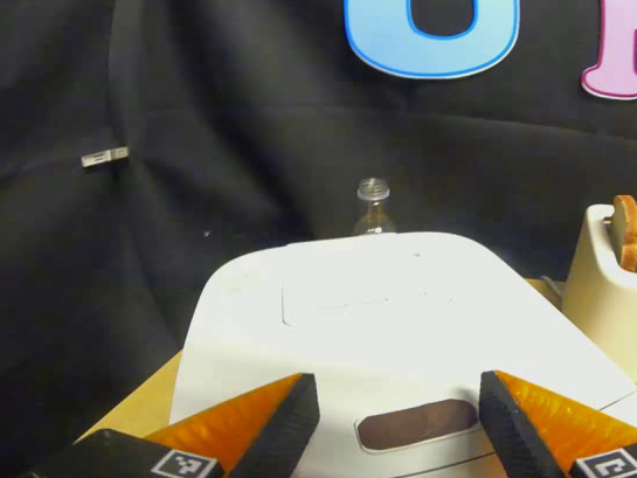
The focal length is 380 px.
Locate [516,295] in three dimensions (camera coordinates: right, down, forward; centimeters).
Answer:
(12.0, 4.2, 20.7)

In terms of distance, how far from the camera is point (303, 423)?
126mm

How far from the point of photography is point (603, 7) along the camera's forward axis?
0.328 m

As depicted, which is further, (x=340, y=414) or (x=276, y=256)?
(x=276, y=256)

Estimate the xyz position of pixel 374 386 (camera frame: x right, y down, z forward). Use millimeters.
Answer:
(23, 77, 159)

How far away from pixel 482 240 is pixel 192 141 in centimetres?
60.1

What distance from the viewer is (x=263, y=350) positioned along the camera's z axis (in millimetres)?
191

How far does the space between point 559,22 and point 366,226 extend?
0.450 meters

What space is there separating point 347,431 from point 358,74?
55.8cm

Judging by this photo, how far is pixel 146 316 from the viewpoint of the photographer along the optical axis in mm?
843

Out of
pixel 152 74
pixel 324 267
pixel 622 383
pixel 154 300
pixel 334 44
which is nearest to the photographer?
pixel 622 383

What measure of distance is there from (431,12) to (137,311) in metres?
0.919

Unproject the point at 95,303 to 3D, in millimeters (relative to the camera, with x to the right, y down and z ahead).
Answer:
(-503, 168, 720)

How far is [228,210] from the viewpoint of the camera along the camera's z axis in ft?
2.522

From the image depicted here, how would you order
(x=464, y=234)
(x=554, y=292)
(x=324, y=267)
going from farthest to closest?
(x=464, y=234)
(x=554, y=292)
(x=324, y=267)

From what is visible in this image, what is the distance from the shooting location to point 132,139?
72.3 cm

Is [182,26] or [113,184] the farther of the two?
[113,184]

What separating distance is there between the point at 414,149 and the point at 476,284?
15.51 inches

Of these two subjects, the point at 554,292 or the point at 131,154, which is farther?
the point at 131,154

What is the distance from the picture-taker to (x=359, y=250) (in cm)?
28.7

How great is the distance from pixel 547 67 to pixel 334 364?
539 millimetres

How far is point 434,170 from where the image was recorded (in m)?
0.567

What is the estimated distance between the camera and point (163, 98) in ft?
2.267
